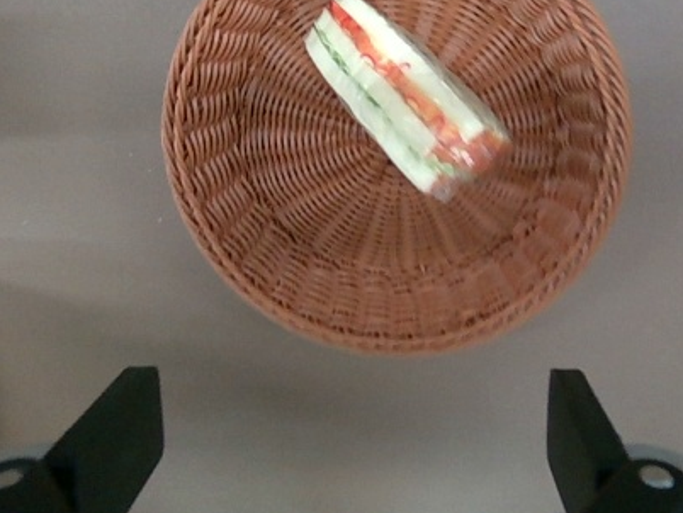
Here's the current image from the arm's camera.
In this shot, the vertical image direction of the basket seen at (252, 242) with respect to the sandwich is down.
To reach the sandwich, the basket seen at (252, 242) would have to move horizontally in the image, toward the right.
